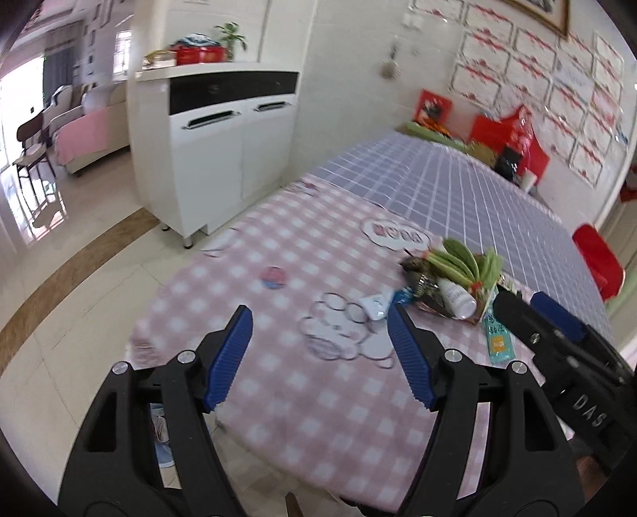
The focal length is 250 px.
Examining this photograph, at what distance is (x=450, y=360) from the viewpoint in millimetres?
68

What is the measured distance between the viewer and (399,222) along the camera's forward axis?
322mm

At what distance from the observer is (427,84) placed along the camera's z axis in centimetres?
97.8

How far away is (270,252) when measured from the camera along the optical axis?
0.761ft

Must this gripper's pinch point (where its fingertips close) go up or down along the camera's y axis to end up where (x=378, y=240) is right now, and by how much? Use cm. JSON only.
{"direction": "up", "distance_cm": 4.0}

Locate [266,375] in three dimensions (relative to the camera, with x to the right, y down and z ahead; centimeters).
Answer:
(-3.6, 8.8, 14.7)

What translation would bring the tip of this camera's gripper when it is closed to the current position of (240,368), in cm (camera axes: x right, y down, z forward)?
(-5.4, 5.0, 1.5)

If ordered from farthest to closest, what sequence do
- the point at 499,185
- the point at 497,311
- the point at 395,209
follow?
the point at 499,185
the point at 395,209
the point at 497,311

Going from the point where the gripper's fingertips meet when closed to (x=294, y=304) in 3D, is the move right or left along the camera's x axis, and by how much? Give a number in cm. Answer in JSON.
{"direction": "left", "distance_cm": 2.1}

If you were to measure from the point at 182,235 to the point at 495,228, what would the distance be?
123.7cm

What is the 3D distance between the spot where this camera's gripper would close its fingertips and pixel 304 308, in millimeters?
68

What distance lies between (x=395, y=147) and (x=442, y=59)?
832mm

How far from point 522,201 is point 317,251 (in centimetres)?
79.7

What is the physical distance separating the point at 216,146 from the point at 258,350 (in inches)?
41.38

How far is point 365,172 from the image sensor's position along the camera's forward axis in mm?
423

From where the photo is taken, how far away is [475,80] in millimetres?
840

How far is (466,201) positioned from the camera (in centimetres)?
44.5

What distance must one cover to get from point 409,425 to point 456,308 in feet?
0.37

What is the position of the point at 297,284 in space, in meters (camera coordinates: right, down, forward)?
(-0.020, 0.034, 0.211)

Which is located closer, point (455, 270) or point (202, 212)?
point (455, 270)

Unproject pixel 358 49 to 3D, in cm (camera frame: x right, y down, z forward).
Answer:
(20.5, -106.7, 101.4)

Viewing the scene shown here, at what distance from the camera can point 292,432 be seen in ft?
0.39

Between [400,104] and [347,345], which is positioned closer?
[347,345]

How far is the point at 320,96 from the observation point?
50.12 inches

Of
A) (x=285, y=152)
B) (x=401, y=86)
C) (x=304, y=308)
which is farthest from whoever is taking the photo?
(x=285, y=152)

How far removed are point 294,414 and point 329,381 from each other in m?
0.04
